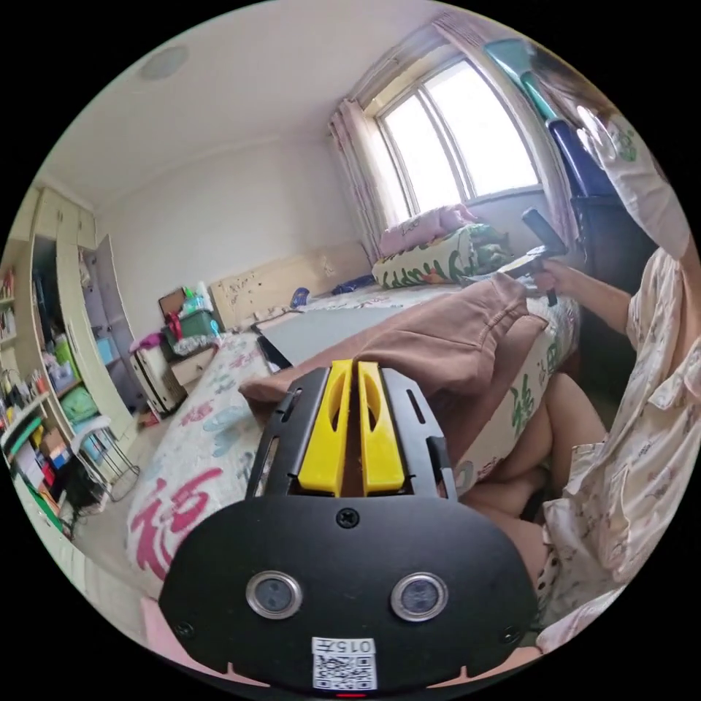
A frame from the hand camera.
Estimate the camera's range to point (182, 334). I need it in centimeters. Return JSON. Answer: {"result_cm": 165.7}
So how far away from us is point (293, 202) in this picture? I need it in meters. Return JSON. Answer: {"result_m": 2.172}
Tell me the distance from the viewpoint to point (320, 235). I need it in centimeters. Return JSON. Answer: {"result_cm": 245.4}
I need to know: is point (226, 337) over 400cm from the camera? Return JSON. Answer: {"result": false}
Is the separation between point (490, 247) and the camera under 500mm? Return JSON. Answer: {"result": false}
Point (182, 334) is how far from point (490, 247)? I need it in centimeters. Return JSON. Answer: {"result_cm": 274.4}
